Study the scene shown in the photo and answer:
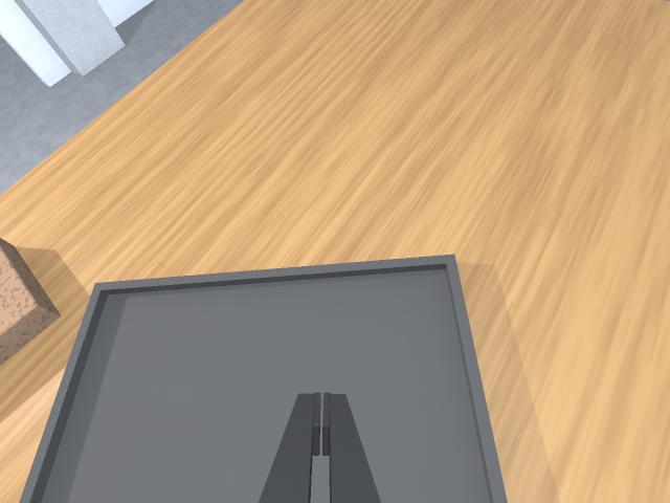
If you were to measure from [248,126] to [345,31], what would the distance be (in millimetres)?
164

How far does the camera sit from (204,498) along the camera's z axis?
0.194 meters

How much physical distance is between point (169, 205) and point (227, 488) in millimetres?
214

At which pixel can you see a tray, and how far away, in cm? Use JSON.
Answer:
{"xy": [237, 375], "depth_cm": 22.4}

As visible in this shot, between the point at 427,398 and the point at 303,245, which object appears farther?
the point at 303,245

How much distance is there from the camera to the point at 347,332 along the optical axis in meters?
0.229

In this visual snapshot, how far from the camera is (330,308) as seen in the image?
238 millimetres

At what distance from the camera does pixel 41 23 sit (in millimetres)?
1528

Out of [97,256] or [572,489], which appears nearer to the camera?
[572,489]

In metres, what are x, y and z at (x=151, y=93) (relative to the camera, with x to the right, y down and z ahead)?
(-0.196, -0.168, 0.393)

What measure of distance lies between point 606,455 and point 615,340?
6.2cm

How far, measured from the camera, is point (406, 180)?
287mm

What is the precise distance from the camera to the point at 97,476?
20.6 cm

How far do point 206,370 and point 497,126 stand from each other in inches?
11.30

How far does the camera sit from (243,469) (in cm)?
19.8

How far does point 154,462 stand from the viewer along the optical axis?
0.206m

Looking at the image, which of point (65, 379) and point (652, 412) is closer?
point (652, 412)

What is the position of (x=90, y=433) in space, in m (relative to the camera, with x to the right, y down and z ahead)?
(-0.145, 0.108, 0.219)
